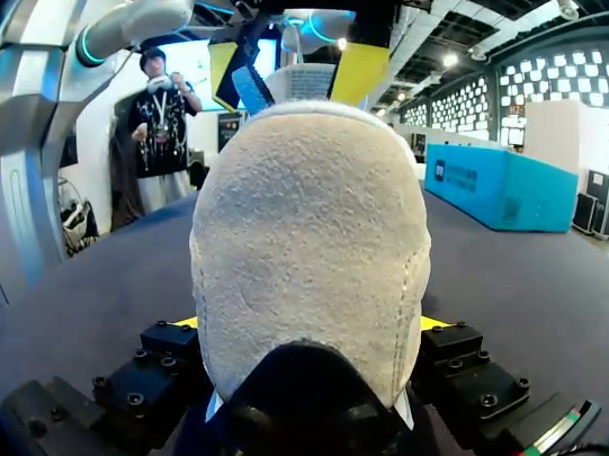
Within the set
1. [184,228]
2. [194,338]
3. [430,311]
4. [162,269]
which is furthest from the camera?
[184,228]

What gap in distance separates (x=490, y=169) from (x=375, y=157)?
1.374 feet

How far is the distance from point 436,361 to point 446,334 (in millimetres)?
13

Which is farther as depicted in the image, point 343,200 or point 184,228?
point 184,228

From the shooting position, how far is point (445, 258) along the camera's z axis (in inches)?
9.35

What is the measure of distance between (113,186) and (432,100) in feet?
26.90

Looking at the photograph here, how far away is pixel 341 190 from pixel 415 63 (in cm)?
792.2

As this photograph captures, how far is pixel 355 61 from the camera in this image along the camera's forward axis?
0.330ft

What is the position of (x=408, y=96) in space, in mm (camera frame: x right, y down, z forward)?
(3220, -4141, 6093)

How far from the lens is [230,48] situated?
0.10 metres

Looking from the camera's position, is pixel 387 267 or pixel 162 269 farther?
pixel 162 269

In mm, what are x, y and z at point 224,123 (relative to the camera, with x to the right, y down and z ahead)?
(-1631, -2106, 4270)

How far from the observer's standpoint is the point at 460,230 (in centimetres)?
32.0

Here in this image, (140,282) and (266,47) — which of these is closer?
(140,282)

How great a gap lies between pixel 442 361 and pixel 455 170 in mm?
521

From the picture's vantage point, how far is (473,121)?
5126mm

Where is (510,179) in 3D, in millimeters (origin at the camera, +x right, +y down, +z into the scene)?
(347, -81, 282)

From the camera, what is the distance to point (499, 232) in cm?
30.7

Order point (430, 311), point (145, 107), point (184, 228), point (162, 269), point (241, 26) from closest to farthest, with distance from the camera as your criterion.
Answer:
point (241, 26)
point (430, 311)
point (162, 269)
point (184, 228)
point (145, 107)

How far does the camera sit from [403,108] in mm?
6146

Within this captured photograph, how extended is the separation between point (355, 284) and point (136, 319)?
175 mm

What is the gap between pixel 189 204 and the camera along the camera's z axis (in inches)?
17.92

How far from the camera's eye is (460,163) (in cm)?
42.3
